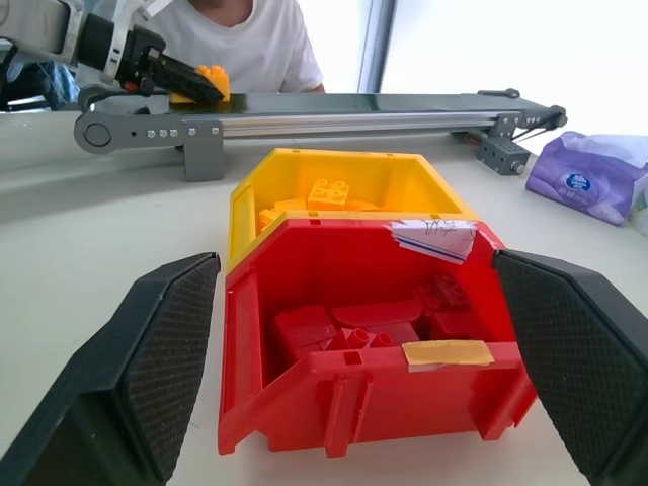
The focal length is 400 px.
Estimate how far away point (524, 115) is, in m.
0.625
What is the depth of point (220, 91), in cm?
46.7
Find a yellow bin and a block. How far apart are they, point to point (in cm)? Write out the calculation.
Yellow bin: at (305, 182), depth ≈ 36.9 cm
Block: at (327, 196), depth ≈ 34.9 cm
Gap across the image ≈ 2.5 cm
Depth gap = 36.9 - 34.9 = 2.0 cm
Distance = sqrt(gap across the image^2 + depth gap^2) = sqrt(2.5^2 + 2.0^2) = 3.2 cm
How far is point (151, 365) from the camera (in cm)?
6.3
